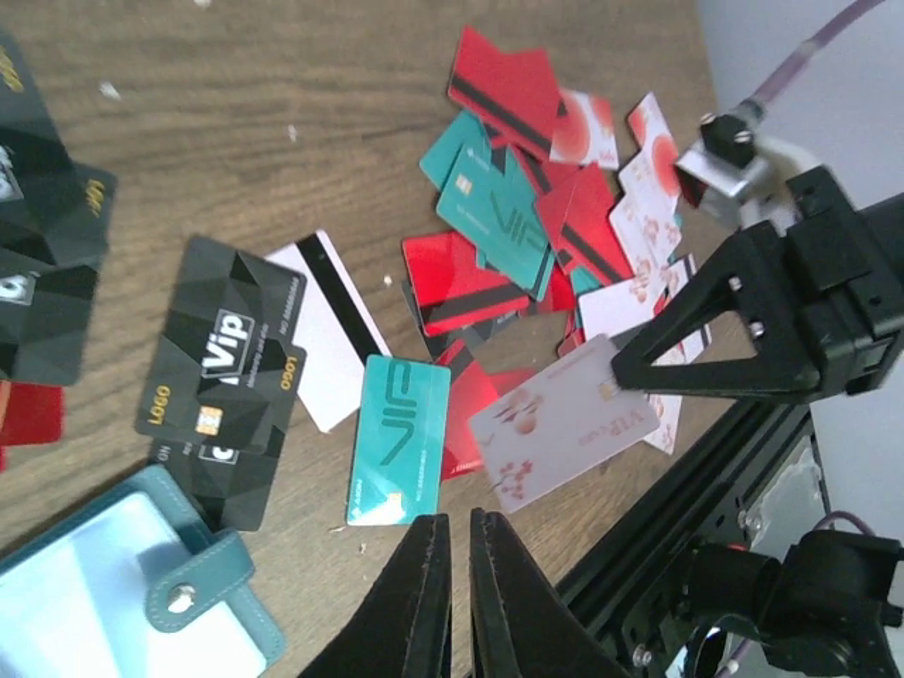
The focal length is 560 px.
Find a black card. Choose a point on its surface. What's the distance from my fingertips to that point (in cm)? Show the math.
Where the fingertips would meet: pixel (461, 545), depth ≈ 9.5 cm
Black card: pixel (228, 366), depth ≈ 24.1 cm
Ahead = object depth - fingertip depth = 24.1 - 9.5 = 14.6 cm
Right of the fingertips ≈ -10.1 cm
Down from the fingertips ≈ -2.5 cm
Distance = √(ahead² + right² + down²) = √(14.6² + (-10.1)² + (-2.5)²) = 17.9 cm
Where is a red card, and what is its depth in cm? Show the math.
Location: (456, 295)
Opposite edges: (453, 232), (477, 321)
Size in the image = √((477 - 453)² + (321 - 232)²) = 92 px
Physical size ≈ 5.5 cm
Depth = focal length × physical size / size in the image = 560 × 5.5 / 92 = 33.5 cm
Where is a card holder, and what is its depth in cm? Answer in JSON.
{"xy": [139, 571], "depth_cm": 20.6}
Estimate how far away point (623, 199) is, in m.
0.427
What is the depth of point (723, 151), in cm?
24.6
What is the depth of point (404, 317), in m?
0.301
